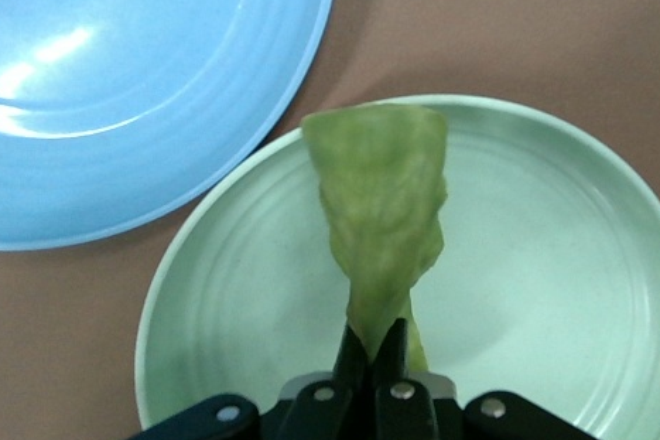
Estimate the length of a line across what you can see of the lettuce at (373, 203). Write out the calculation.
Actual size: about 6.6 cm
Endpoints: (373, 105), (373, 360)
Size in pixels = 360 - 105 = 255 px
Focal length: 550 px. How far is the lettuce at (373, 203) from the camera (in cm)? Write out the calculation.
Depth = focal length * actual size / size in pixels = 550 * 6.6 / 255 = 14.2 cm
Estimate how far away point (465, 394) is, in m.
0.216
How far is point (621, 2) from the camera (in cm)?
20.2
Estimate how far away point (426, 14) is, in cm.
19.5
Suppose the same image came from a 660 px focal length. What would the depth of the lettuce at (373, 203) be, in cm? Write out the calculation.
Depth = focal length * actual size / size in pixels = 660 * 6.6 / 255 = 17.1 cm
